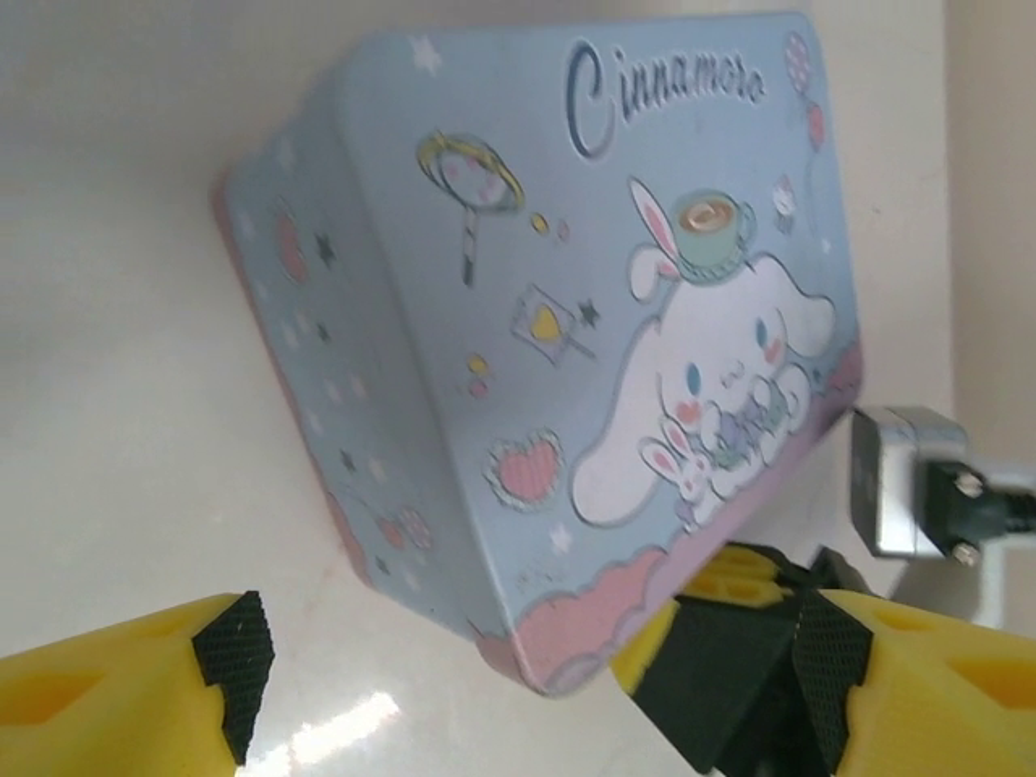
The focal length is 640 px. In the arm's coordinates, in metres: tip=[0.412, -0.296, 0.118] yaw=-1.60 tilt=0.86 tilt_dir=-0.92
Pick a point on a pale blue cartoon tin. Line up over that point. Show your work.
Pale blue cartoon tin: pixel (541, 258)
Going straight down, the gripper lands at: (283, 528)
Gap right in the image ≈ 0.019 m
Gap up in the image ≈ 0.060 m
Image right, in the arm's axes = (cos(yaw), sin(yaw)) = (cos(-1.60), sin(-1.60)) = (-0.029, -1.000)
Image up, in the arm's axes = (-sin(yaw), cos(yaw)) = (1.000, -0.029)
Move = gap right × image right + gap up × image up = 0.019 × (-0.029, -1.000) + 0.060 × (1.000, -0.029) = (0.059, -0.021) m
Target = tip + move = (0.412, -0.296) + (0.059, -0.021) = (0.471, -0.317) m
Distance to move = √(0.059² + (-0.021)²) = 0.063 m
Lined up before moving (within 0.02 m)? 0.063 ≥ 0.02, so no
